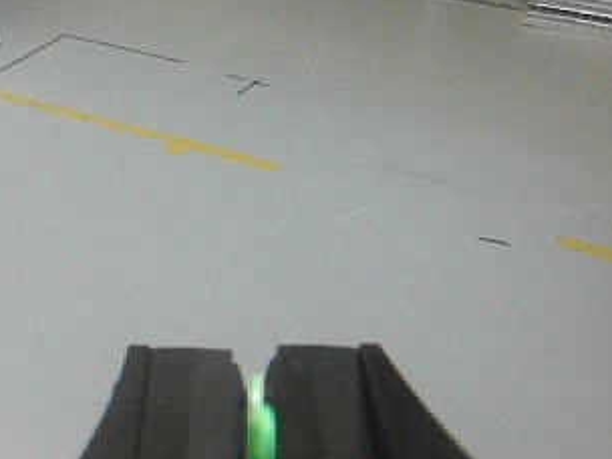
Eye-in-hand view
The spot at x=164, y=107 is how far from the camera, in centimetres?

254.5 centimetres.

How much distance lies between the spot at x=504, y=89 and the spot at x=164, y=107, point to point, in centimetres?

98.7 centimetres.

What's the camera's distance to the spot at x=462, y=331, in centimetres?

186.8 centimetres.

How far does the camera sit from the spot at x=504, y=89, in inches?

112.3 inches.

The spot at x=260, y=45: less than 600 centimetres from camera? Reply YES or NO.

YES.

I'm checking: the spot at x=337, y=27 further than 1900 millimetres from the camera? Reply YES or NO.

YES.

